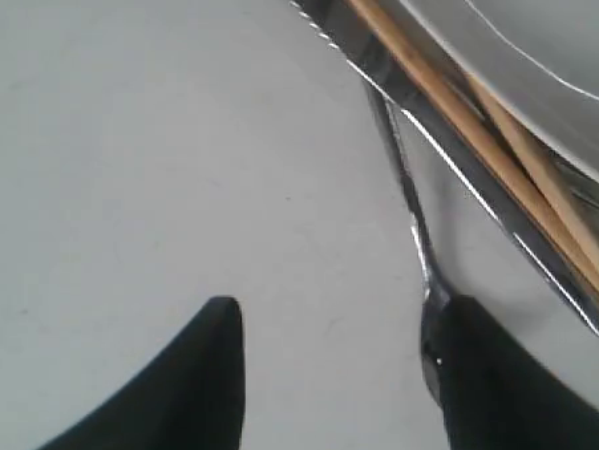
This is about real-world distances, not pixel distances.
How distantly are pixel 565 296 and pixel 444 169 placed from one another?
60 mm

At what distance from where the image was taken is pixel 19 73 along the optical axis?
0.233 meters

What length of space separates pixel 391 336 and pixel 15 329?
12.8cm

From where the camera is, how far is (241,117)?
0.757 feet

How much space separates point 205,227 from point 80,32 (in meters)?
0.082

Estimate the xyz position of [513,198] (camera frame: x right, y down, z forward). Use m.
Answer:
(0.074, -0.009, 0.224)

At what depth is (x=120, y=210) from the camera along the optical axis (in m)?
0.232

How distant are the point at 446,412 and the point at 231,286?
0.126m

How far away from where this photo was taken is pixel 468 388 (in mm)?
100

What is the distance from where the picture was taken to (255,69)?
23.1cm

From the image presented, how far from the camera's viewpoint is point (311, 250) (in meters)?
0.230

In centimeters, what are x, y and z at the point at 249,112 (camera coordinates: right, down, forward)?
(-1.8, -4.0, 23.1)

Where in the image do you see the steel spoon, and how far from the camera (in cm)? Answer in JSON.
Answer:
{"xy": [409, 206], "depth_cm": 22.9}

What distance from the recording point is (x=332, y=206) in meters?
0.230

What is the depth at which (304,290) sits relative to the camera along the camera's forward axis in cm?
23.0

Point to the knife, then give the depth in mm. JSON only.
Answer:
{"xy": [442, 134], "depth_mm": 226}
